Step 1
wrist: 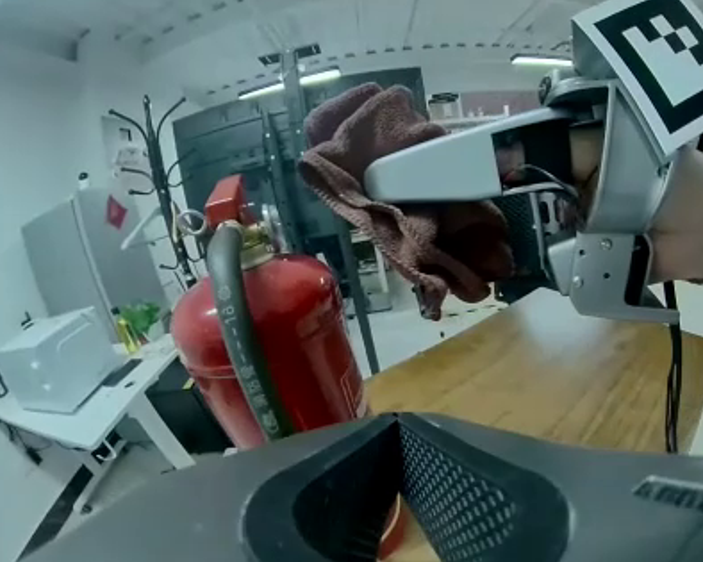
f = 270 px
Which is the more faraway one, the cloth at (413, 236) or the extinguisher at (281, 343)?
the extinguisher
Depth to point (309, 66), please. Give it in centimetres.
288.7cm
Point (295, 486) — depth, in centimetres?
6.3cm
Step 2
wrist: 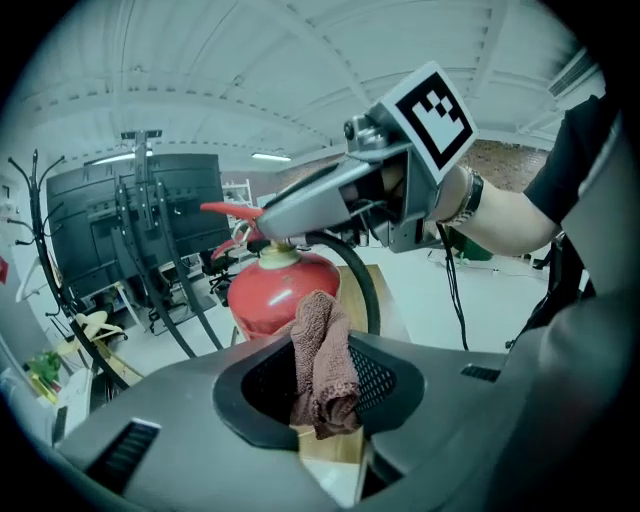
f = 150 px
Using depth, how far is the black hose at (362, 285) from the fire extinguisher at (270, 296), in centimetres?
8.4cm
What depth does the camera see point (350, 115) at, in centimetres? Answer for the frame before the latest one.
13.6cm
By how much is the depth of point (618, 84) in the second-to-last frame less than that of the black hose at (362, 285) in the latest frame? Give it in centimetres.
8.4cm
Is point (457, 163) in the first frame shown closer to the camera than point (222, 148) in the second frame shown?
yep
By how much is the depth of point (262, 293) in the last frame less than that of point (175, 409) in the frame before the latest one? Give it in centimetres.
110.4cm
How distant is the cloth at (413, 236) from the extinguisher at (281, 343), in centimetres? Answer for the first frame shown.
9.7cm
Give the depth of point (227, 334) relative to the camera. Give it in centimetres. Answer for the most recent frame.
135.5cm
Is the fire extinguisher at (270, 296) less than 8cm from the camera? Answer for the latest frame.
nope
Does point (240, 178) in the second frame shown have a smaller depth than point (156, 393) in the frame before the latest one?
nope
